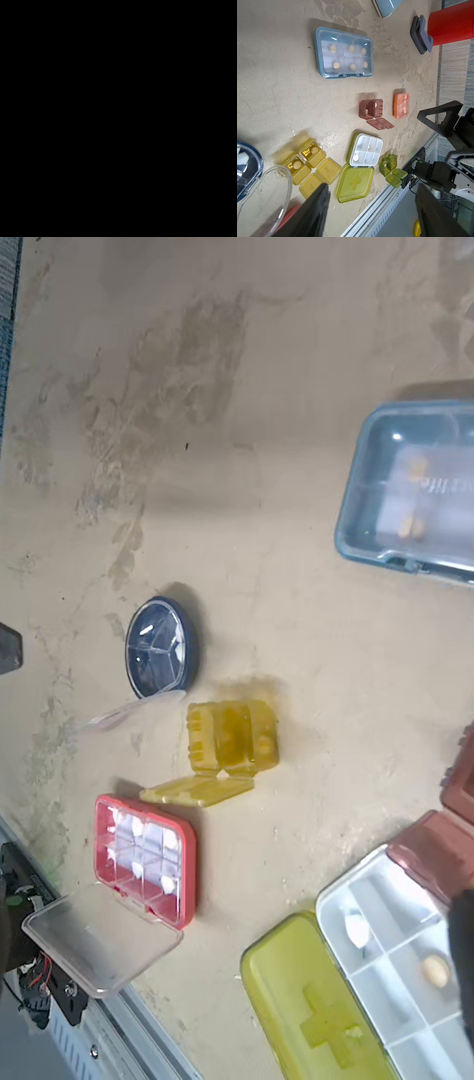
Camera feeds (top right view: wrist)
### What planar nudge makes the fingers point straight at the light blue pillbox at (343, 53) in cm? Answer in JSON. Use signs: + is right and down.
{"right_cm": -5.0, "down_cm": -7.4}

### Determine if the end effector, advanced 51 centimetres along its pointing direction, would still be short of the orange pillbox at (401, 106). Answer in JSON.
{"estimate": false}

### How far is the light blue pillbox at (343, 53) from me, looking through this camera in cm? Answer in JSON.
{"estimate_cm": 21.6}

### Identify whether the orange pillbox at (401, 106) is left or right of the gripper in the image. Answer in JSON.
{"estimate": "right"}

